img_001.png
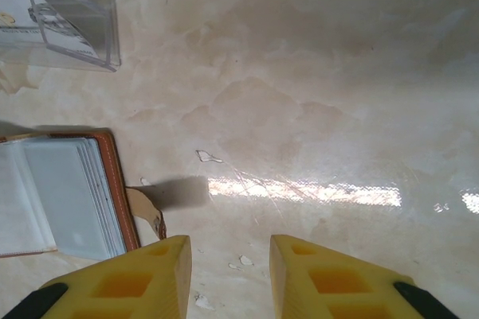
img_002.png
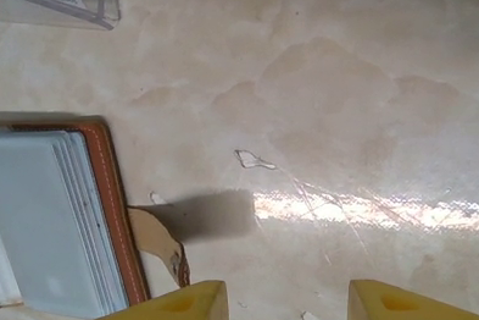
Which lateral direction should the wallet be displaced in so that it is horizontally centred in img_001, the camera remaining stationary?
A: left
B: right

B: right

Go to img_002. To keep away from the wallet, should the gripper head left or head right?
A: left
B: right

B: right

